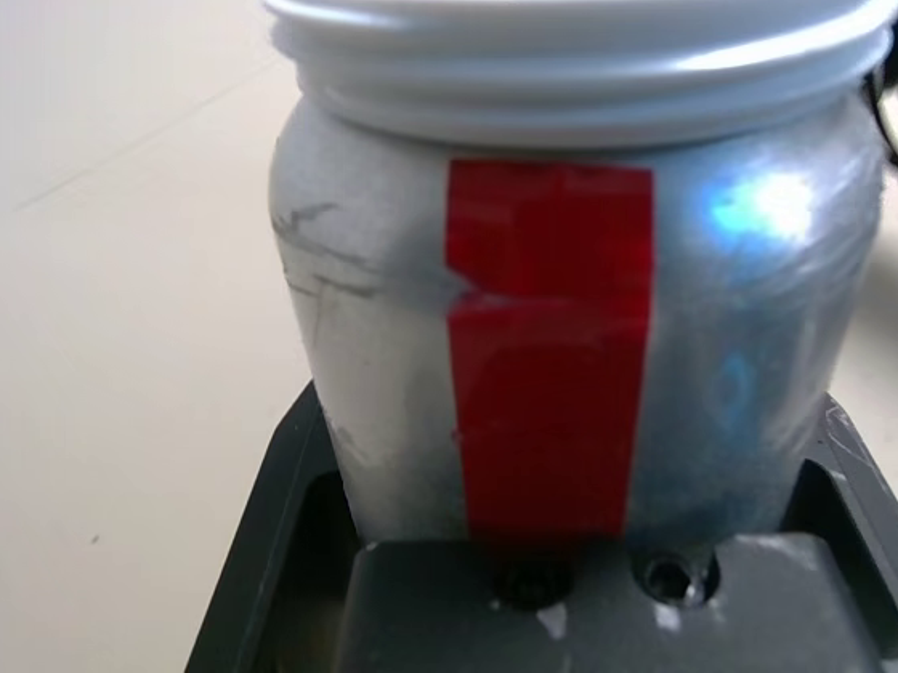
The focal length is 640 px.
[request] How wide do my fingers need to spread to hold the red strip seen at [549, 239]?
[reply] 1.7 centimeters.
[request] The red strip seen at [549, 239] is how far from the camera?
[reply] 5.3 centimeters.
